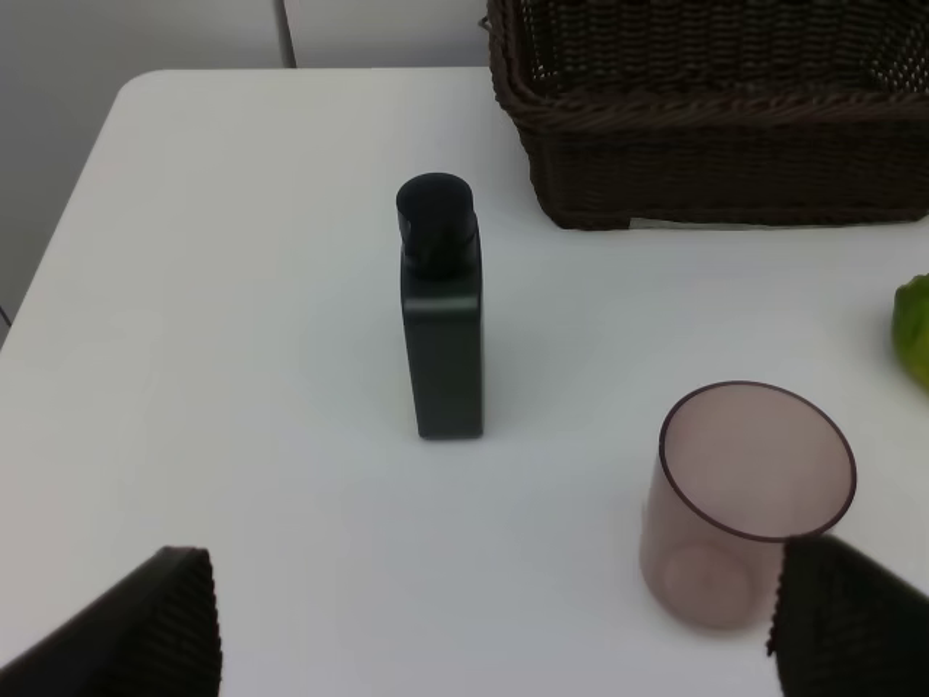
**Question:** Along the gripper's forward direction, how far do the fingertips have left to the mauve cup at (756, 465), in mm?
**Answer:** 202mm.

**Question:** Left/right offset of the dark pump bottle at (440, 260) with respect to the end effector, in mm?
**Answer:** Something like 15mm to the left.

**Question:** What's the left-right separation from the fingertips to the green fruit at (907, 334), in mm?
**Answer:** Roughly 214mm to the right.

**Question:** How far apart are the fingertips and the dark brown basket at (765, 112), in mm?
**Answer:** That's about 379mm.

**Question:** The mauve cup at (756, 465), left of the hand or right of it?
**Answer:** Looks like right.

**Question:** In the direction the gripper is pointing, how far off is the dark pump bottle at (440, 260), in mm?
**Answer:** Roughly 233mm.

